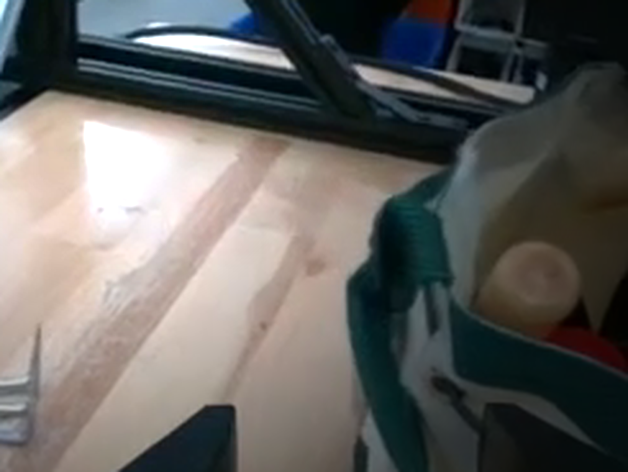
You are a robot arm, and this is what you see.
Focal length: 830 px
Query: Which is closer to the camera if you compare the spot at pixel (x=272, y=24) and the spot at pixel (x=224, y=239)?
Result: spot at pixel (x=224, y=239)
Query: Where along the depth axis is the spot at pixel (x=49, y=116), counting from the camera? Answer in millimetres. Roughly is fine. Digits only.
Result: 548
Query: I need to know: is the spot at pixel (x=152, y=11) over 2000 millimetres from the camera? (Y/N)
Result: Y
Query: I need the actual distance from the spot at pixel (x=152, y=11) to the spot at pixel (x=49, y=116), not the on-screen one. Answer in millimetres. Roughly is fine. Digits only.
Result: 2807
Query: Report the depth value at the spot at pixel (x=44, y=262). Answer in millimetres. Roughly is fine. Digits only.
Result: 396
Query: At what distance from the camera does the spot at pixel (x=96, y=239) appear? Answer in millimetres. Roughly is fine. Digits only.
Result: 419
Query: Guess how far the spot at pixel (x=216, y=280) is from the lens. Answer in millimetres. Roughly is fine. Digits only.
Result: 397
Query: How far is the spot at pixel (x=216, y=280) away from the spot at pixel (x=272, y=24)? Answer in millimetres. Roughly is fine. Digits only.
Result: 196
